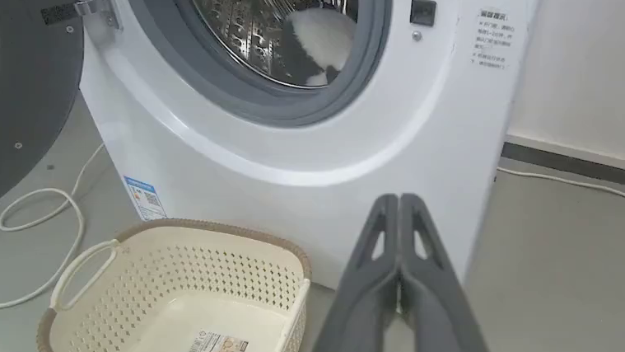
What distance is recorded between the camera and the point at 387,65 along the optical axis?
1.322ft

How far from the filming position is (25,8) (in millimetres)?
488

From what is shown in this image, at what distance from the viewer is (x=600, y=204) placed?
0.79m

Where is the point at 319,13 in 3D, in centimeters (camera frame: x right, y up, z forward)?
(1.1, 26.6, 67.4)

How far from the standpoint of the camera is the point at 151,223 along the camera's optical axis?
646 mm

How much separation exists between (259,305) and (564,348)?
0.49 meters

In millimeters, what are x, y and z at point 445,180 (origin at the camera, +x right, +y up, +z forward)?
(144, -5, 421)

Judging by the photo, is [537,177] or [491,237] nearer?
[491,237]

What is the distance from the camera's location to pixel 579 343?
1.853 ft

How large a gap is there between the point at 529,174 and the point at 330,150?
0.61 meters

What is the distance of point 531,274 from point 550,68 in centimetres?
43.1

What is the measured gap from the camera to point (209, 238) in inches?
25.29

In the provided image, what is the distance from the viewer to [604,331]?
573mm

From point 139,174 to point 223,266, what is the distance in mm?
214

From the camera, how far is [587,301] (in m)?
0.62

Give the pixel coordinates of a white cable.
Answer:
(81, 227)

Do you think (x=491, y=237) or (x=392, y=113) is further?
(x=491, y=237)

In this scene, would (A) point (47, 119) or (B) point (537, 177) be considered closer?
(A) point (47, 119)
